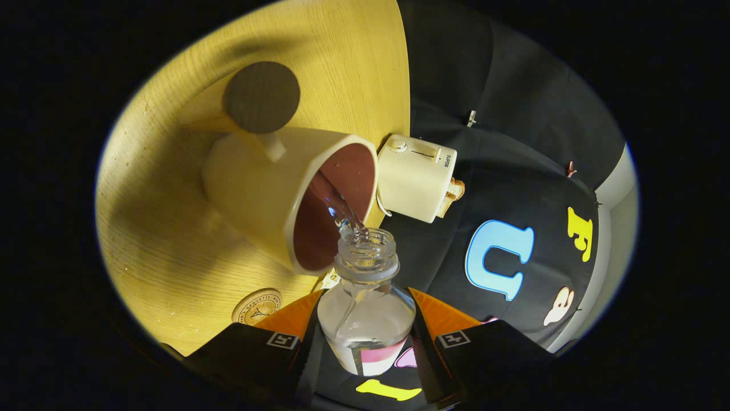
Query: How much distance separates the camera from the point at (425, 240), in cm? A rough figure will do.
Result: 61 cm
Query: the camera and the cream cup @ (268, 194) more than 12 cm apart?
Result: No
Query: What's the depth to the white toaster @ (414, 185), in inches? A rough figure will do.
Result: 14 in
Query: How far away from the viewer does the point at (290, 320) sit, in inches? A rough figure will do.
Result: 3 in
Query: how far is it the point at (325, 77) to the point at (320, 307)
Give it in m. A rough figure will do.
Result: 0.26 m
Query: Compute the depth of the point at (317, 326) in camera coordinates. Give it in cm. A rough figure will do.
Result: 9 cm
